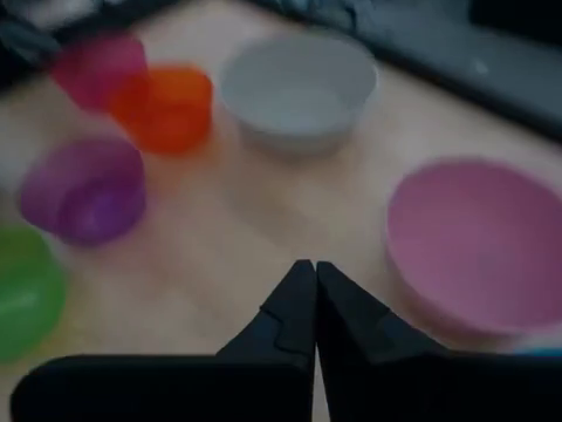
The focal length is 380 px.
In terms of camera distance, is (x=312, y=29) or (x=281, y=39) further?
(x=312, y=29)

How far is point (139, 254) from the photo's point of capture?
36.4 centimetres

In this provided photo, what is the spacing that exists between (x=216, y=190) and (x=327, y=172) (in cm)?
12.0

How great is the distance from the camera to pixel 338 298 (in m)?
0.080

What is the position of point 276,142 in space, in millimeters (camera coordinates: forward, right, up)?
(398, -5, 71)

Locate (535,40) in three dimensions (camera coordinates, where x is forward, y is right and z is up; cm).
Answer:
(167.2, 111.5, 74.7)

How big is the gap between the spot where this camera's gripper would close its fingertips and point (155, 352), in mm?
250

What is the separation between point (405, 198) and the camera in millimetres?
316

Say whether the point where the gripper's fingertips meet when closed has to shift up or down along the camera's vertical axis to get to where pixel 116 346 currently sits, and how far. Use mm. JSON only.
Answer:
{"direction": "down", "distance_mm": 94}

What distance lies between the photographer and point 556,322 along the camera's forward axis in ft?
0.796

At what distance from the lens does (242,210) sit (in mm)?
389

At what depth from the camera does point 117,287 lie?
1.130ft

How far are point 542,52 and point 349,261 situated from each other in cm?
181.5

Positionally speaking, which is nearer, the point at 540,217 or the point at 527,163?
the point at 540,217

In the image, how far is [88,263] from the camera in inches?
14.19

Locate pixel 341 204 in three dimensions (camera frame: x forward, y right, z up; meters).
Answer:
(0.388, 0.061, 0.007)

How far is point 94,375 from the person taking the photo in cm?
3.5

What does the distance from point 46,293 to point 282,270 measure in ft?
0.704

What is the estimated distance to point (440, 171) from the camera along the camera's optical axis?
0.324 metres

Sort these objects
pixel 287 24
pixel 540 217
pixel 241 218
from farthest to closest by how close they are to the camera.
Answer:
pixel 287 24, pixel 241 218, pixel 540 217

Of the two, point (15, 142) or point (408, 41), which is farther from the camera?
point (408, 41)

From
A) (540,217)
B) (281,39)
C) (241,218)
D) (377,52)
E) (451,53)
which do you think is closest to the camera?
(540,217)

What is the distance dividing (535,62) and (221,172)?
1.738 metres

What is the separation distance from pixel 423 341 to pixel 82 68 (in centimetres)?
58.9

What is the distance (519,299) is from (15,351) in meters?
0.403

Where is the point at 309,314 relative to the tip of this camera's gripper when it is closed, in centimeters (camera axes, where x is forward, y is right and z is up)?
(-3.7, -0.3, -0.1)

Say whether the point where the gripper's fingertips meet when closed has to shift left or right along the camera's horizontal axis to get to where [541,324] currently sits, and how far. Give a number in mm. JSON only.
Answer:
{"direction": "right", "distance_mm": 161}
